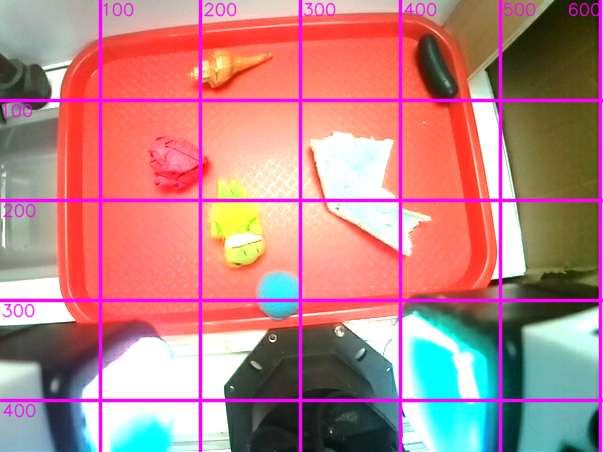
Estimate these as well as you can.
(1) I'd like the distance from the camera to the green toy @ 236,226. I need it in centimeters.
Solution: 27.3 cm
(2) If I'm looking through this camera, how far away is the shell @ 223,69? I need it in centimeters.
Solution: 30.2 cm
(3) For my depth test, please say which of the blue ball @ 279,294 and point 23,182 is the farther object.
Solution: point 23,182
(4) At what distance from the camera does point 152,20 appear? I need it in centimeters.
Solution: 30.0 cm
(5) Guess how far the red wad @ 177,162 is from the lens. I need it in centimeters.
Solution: 27.4 cm
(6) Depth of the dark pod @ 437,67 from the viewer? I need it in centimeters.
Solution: 29.6 cm
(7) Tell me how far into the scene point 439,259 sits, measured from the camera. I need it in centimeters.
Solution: 29.8 cm
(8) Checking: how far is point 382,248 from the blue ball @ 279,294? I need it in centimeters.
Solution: 10.8 cm
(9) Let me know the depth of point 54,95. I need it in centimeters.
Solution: 32.3 cm
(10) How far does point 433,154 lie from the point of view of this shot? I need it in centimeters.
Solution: 30.9 cm
